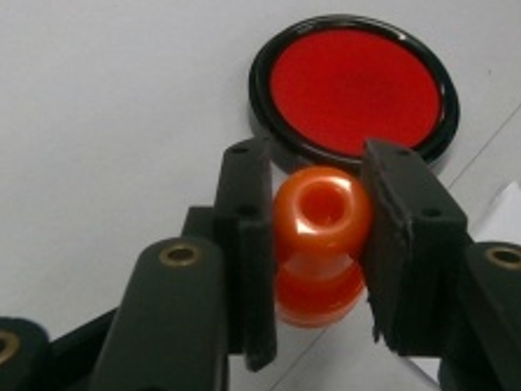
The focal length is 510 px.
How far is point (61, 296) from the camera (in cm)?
13.1
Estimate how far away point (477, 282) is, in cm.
7.1
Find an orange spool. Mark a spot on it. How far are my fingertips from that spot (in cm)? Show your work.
Where the fingertips would meet: at (303, 208), depth ≈ 10.8 cm
Orange spool: at (319, 201), depth ≈ 10.4 cm
Forward = object depth - fingertip depth = 10.4 - 10.8 = -0.4 cm
Right of the fingertips ≈ 0.3 cm
Down from the fingertips ≈ -0.1 cm
Total distance = √(forward² + right² + down²) = √((-0.4)² + 0.3² + (-0.1)²) = 0.5 cm
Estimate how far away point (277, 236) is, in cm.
9.9
